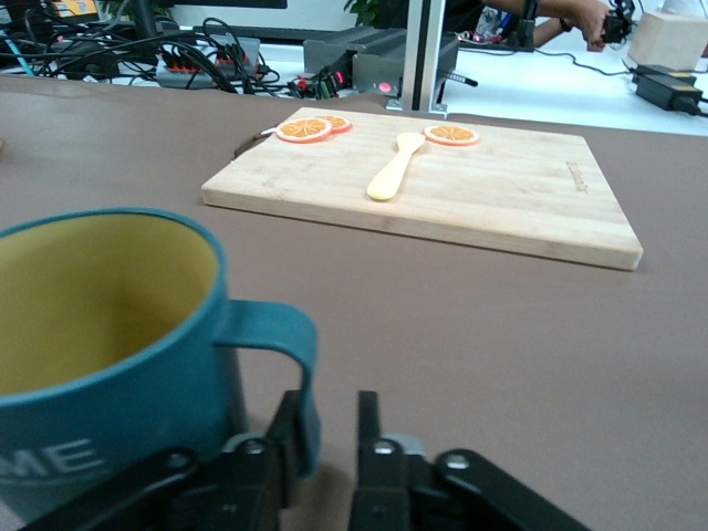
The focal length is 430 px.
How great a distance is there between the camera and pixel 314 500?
0.538ft

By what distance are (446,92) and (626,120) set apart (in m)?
0.27

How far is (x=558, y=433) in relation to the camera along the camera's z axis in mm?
191

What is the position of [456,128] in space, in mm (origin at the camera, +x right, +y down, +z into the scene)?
(108, -154, 467)

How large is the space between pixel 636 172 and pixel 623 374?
30.7 cm

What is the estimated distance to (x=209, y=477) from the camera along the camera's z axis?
4.27 inches

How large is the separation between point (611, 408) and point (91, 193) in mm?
408

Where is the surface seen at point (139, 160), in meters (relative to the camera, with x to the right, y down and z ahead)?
(-0.216, -0.109, 0.424)

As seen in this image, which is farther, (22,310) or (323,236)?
(323,236)

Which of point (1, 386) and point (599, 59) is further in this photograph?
point (599, 59)

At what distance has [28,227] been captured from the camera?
0.440 feet

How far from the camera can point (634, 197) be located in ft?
1.28

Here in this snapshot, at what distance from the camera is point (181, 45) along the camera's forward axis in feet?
2.12

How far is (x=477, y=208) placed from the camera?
1.068ft

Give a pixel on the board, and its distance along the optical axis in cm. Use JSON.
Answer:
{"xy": [443, 183], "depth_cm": 36.0}

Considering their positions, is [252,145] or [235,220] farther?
[252,145]

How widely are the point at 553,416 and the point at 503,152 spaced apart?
298 millimetres

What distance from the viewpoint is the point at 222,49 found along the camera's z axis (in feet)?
2.25
